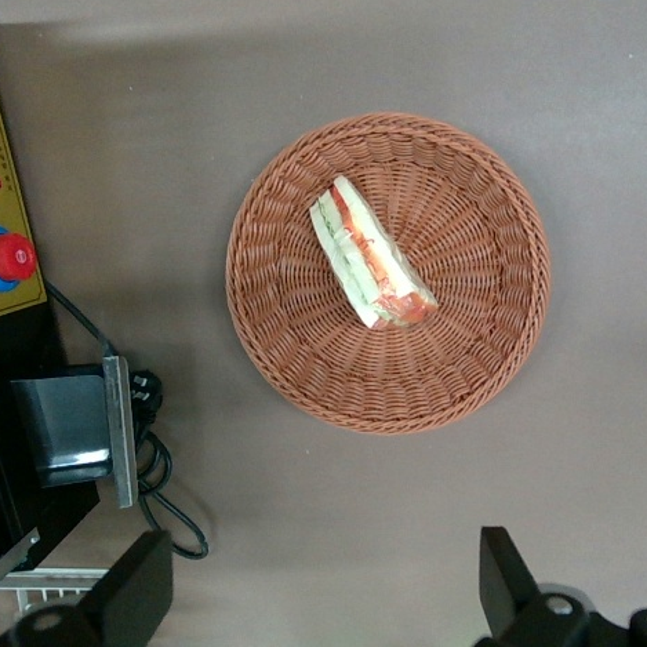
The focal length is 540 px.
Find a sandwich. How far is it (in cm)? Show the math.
Pixel: (369, 255)
Opposite edges: (338, 278), (390, 240)
Span in the image = √((390 − 338)² + (278 − 240)²) = 64 px
True span ≈ 5.3 cm
Distance from the camera = focal length × true span ÷ span in the image = 540 × 5.3 ÷ 64 = 44.7 cm
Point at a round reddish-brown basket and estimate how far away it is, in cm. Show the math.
Pixel: (469, 302)
Opposite edges: (227, 288), (548, 259)
Span in the image = √((548 − 227)² + (288 − 259)²) = 322 px
True span ≈ 29.1 cm
Distance from the camera = focal length × true span ÷ span in the image = 540 × 29.1 ÷ 322 = 48.8 cm
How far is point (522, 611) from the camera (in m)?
0.108
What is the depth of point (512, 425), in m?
0.578
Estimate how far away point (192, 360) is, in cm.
55.9
